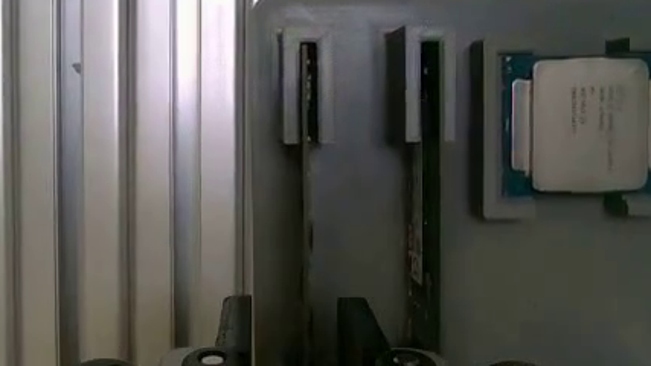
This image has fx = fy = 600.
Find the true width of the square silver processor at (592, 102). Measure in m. 0.038 m
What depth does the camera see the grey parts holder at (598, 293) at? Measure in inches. 8.0 in
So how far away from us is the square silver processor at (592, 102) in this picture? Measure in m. 0.189 m
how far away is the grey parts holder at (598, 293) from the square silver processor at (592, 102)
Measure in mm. 67 mm
